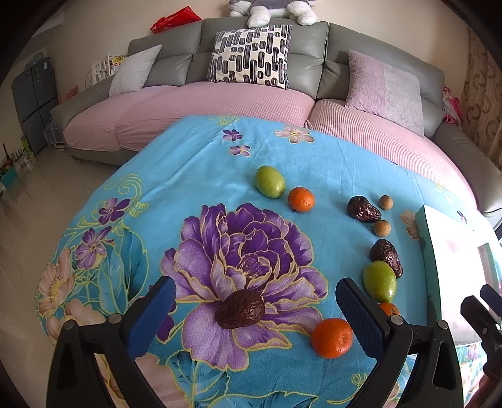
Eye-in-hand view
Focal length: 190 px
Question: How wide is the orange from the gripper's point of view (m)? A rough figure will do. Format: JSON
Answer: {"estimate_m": 0.04}

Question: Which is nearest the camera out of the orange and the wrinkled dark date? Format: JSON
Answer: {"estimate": "wrinkled dark date"}

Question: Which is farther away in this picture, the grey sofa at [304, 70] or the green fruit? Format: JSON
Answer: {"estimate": "grey sofa"}

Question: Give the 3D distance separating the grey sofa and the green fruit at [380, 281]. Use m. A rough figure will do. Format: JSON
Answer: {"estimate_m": 0.98}

